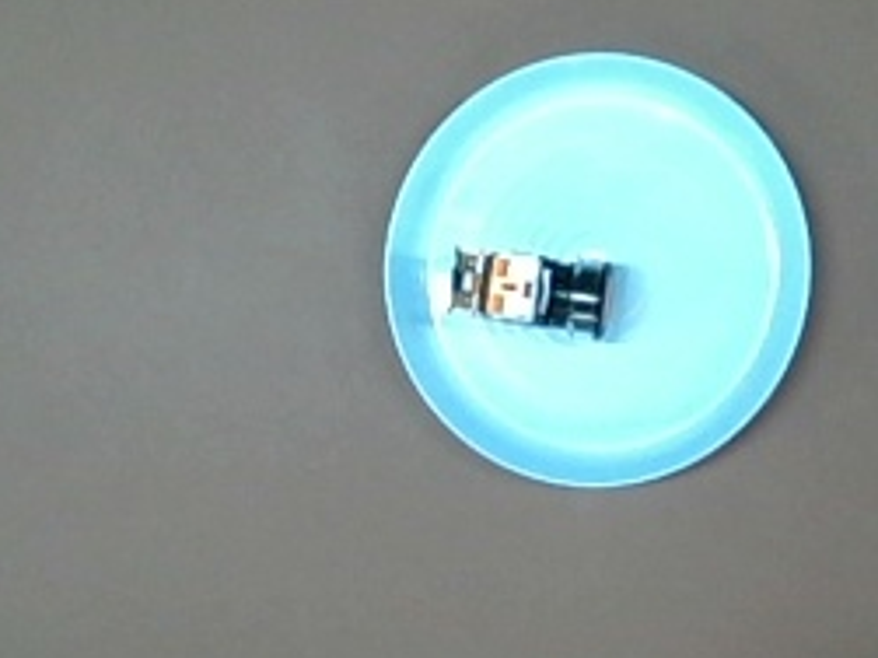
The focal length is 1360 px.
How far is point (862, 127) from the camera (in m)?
0.578
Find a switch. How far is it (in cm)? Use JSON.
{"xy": [533, 288], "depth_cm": 57.7}
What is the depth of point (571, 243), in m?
0.596
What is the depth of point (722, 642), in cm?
61.1
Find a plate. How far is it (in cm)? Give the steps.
Pixel: (690, 362)
Edges: (445, 424), (751, 117)
Size in pixels = sqrt((751 - 445)^2 + (424 - 117)^2) = 433 px
True size ≈ 18.7 cm
Depth = focal length * true size / size in pixels = 1360 * 18.7 / 433 = 58.7 cm
